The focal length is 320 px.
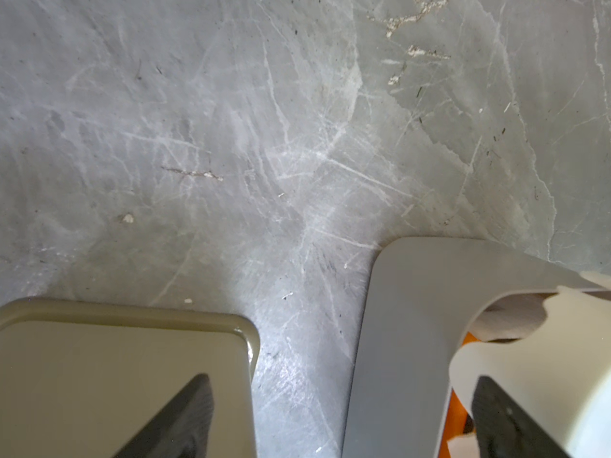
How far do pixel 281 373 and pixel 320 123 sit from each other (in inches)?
5.78

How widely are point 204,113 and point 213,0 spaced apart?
0.160ft

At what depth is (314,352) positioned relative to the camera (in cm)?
21.5

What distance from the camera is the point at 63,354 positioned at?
0.150m

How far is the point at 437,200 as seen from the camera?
0.211 meters

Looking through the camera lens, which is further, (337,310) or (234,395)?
(337,310)

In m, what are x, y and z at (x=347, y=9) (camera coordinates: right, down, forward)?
(0.023, -0.111, 0.168)

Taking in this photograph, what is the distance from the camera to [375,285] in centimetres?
20.5

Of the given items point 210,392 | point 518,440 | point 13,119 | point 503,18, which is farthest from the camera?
point 503,18

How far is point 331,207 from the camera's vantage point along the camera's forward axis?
0.193 metres

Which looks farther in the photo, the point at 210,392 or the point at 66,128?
the point at 66,128

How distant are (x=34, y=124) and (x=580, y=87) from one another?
1.105ft

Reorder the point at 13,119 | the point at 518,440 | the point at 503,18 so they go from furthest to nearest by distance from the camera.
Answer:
the point at 503,18 → the point at 13,119 → the point at 518,440

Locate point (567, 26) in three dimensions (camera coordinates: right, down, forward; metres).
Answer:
(0.186, -0.135, 0.205)

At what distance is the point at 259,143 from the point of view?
17.4 cm

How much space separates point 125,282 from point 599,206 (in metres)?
0.357

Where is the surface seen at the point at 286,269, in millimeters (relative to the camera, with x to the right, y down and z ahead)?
(-10, 22, 196)

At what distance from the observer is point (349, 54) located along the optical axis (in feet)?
0.570

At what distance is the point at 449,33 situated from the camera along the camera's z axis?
0.185 meters

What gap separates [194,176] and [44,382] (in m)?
0.096

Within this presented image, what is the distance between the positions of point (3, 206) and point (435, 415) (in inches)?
8.39

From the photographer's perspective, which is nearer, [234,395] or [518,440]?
[518,440]

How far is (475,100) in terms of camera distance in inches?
7.89
